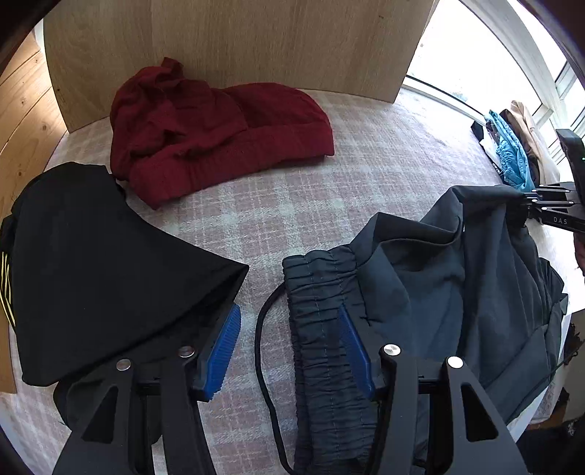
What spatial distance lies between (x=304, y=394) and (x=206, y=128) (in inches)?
8.58

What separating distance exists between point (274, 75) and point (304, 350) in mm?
312

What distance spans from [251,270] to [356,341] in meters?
0.09

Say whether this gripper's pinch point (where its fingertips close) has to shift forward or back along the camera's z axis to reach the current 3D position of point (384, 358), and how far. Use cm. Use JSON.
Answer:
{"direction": "back", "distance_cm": 6.3}

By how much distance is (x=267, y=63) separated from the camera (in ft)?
0.71

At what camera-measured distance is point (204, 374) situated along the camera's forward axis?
0.06m

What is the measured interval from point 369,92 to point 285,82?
0.456 ft

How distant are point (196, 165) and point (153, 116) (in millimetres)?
61

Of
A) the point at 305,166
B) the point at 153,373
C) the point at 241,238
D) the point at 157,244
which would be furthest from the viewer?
the point at 305,166

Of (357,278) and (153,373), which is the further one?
(357,278)

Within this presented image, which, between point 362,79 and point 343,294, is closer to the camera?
point 343,294

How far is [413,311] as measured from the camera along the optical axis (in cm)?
15.0

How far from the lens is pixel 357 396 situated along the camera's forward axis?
0.11 metres

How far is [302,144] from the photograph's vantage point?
0.607ft

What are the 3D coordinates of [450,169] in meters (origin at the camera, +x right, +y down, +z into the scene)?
(0.237, -0.115, 0.251)

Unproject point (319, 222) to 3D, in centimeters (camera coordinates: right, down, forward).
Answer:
(2.4, -2.0, 17.5)

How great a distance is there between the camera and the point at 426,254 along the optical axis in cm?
16.1

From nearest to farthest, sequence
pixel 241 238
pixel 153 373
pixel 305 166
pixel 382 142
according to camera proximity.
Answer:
pixel 153 373
pixel 241 238
pixel 305 166
pixel 382 142

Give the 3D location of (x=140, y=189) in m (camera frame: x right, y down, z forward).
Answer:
(-0.108, -0.043, 0.134)

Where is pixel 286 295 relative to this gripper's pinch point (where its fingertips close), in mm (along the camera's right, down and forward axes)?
(-1, -2, 19)

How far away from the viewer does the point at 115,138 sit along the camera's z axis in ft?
0.43

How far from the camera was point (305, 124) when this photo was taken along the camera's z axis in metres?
0.19

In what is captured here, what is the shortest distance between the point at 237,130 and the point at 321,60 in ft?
0.60

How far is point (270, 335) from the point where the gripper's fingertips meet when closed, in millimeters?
26

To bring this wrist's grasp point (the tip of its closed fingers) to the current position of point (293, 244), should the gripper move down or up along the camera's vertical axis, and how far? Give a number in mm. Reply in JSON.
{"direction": "up", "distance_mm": 37}

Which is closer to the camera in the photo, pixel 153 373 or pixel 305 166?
pixel 153 373

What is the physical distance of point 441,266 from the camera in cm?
16.6
